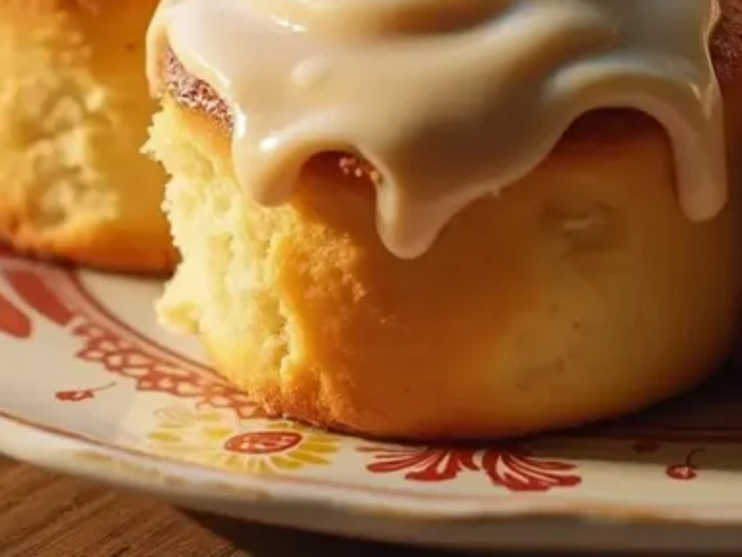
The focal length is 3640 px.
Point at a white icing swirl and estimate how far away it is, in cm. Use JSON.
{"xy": [447, 35], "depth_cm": 41.2}
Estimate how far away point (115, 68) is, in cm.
47.2
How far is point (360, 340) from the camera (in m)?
0.415
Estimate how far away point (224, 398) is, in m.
0.431
